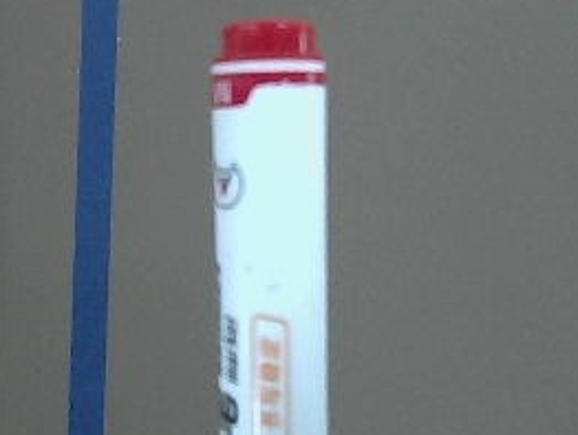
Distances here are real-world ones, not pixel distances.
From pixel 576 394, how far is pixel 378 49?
111 mm

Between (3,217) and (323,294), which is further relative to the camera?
(3,217)

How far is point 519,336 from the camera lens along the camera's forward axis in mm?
293

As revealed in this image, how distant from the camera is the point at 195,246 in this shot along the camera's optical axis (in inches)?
11.24

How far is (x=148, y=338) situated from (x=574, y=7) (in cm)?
15.1

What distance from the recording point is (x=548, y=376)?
29.3 cm

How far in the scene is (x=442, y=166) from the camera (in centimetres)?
29.2

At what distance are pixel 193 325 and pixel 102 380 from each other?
0.03 meters

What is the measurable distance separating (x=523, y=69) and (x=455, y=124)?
2.5 centimetres

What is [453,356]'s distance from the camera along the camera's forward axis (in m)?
0.29

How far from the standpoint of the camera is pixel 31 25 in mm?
283

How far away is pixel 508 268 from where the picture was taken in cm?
29.3

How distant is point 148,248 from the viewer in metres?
0.28

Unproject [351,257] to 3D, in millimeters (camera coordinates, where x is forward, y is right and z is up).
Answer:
(289, 17, -11)

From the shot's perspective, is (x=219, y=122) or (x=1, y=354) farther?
(x=1, y=354)

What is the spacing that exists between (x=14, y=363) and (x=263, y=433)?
0.566 ft

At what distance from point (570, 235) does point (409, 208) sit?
4.6cm

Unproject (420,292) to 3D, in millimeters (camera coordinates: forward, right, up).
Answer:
(291, 36, -21)

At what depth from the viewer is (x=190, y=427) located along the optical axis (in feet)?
0.93

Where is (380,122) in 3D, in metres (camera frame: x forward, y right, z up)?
(0.290, 0.025, 0.027)
